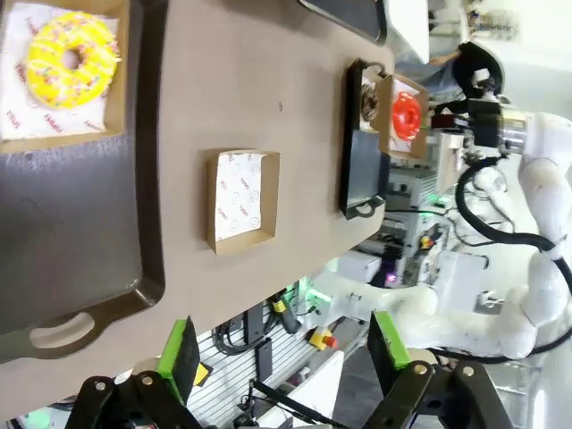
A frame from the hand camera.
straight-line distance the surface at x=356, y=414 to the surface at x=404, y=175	2814 millimeters
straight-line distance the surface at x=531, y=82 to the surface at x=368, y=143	3944 millimeters
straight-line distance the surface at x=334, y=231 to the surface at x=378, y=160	288 millimeters
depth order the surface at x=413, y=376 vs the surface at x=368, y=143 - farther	the surface at x=368, y=143
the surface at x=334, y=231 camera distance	782 millimeters
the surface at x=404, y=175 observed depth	2403 millimeters
